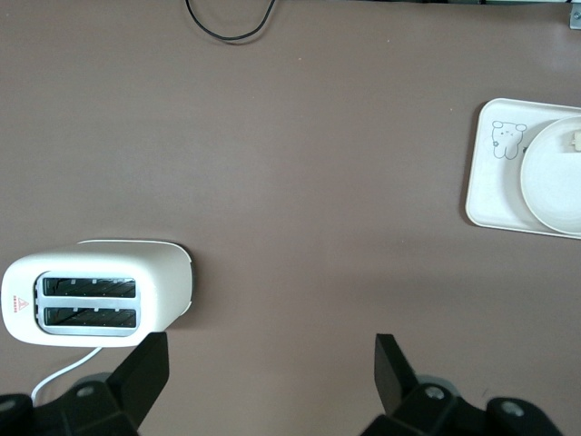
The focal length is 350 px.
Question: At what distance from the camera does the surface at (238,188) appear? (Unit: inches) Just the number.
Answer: 24.3

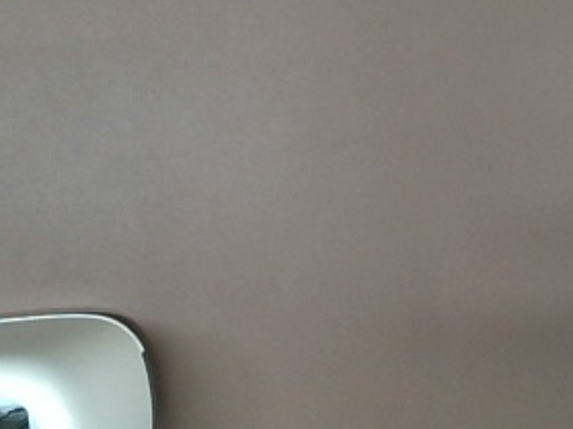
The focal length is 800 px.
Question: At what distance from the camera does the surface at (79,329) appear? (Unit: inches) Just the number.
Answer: 23.5

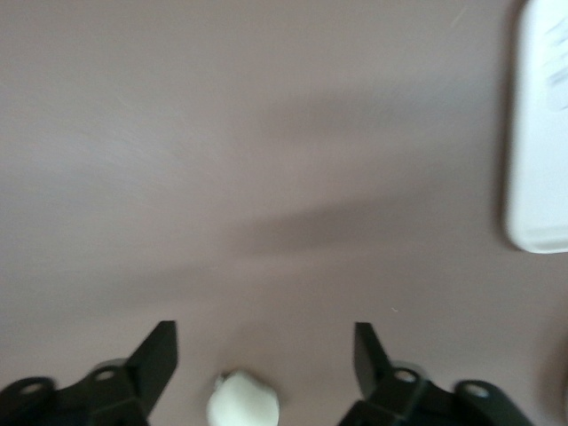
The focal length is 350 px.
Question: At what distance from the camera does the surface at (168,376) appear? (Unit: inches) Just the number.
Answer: 5.6

